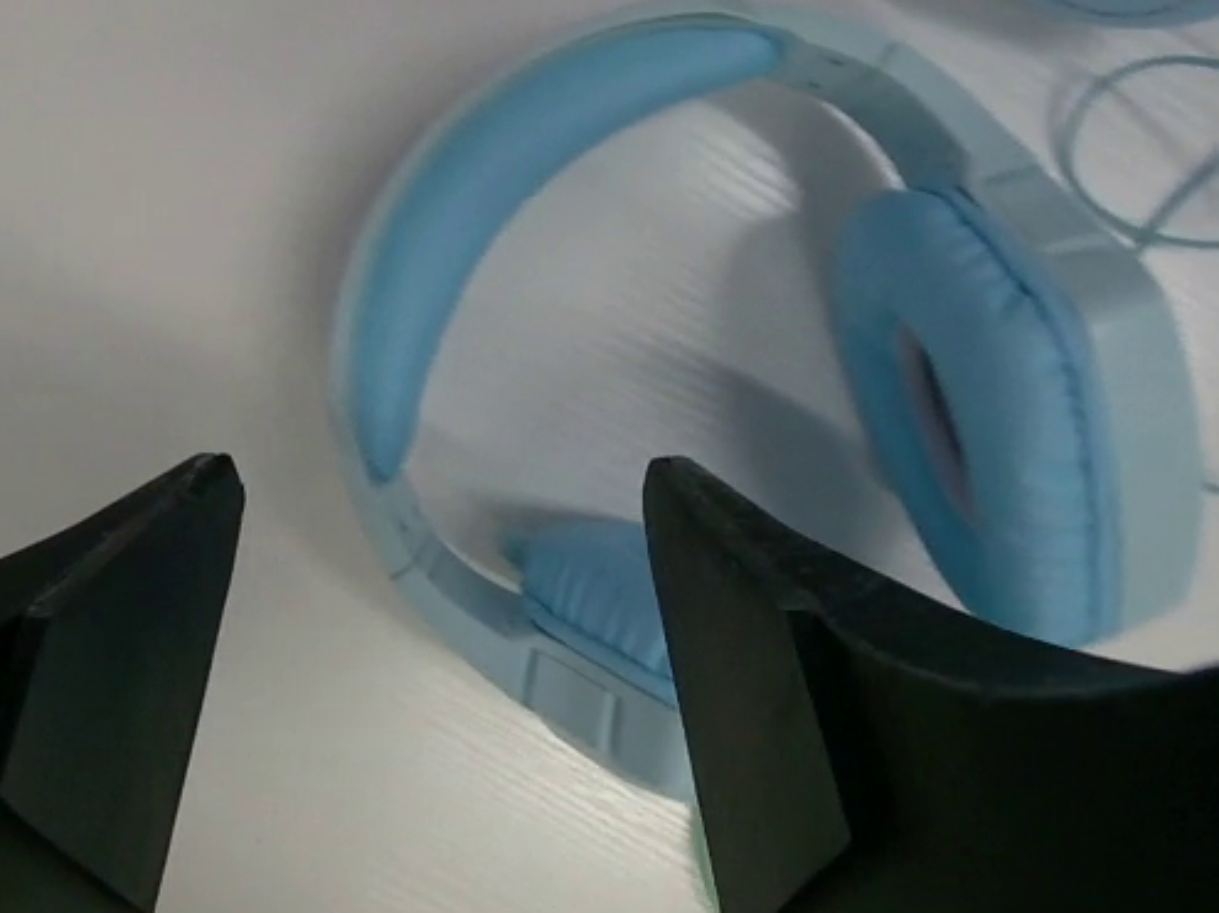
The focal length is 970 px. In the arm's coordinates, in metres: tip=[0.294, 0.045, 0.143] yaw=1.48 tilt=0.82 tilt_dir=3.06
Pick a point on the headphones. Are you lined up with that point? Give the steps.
Headphones: pixel (1013, 355)
Where the gripper would land if lowered vertically: (460, 390)
Gap right in the image ≈ 0.113 m
Gap up in the image ≈ 0.014 m
Image right, in the arm's axes = (cos(yaw), sin(yaw)) = (cos(1.48), sin(1.48)) = (0.091, 0.996)
Image up, in the arm's axes = (-sin(yaw), cos(yaw)) = (-0.996, 0.091)
Move = gap right * image right + gap up * image up = 0.113 * (0.091, 0.996) + 0.014 * (-0.996, 0.091) = (-0.004, 0.114) m
Goal = tip + move = (0.294, 0.045) + (-0.004, 0.114) = (0.290, 0.159) m
Length of the move = sqrt((-0.004)^2 + 0.114^2) = 0.114 m
Lined up (within 0.02 m)? 0.114 >= 0.02, so no
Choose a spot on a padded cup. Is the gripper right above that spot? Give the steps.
Padded cup: pixel (584, 564)
Where the gripper would land if lowered vertically: (460, 390)
Gap right in the image ≈ 0.032 m
Gap up in the image ≈ -0.038 m
Image right, in the arm's axes = (cos(yaw), sin(yaw)) = (cos(1.48), sin(1.48)) = (0.091, 0.996)
Image up, in the arm's axes = (-sin(yaw), cos(yaw)) = (-0.996, 0.091)
Move = gap right * image right + gap up * image up = 0.032 * (0.091, 0.996) + (-0.038) * (-0.996, 0.091) = (0.041, 0.028) m
Goal = tip + move = (0.294, 0.045) + (0.041, 0.028) = (0.335, 0.073) m
Length of the move = sqrt(0.041^2 + 0.028^2) = 0.050 m
Lined up (within 0.02 m)? 0.050 >= 0.02, so no
